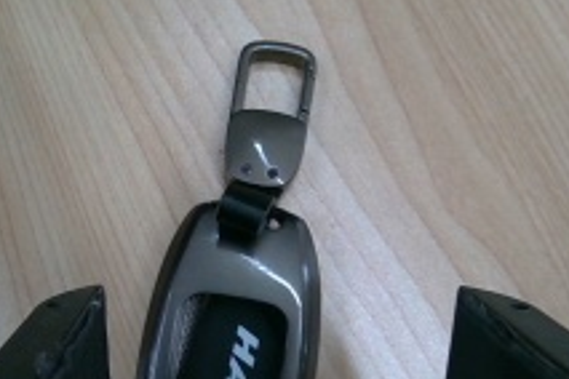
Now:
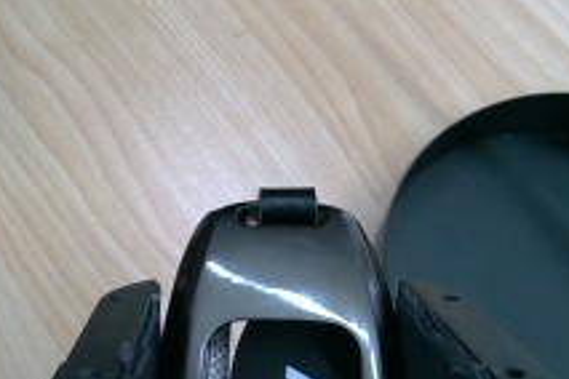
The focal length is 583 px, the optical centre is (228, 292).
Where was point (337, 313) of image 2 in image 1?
moved
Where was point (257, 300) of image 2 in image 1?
moved
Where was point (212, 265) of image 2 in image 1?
moved
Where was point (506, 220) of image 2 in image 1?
out of view
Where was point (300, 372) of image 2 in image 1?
moved
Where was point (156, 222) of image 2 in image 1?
[423, 176]
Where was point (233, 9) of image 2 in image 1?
out of view
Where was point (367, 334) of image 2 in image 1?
moved
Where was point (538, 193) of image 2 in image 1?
out of view
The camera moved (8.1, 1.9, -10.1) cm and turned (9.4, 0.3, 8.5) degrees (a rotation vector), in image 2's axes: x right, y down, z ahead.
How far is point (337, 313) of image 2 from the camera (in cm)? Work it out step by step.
Same point in image 1: it moved, so can't triangulate
Estimated depth ≈ 7.9 cm
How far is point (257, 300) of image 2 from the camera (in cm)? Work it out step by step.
Same point in image 1: it moved, so can't triangulate
Estimated depth ≈ 8.0 cm
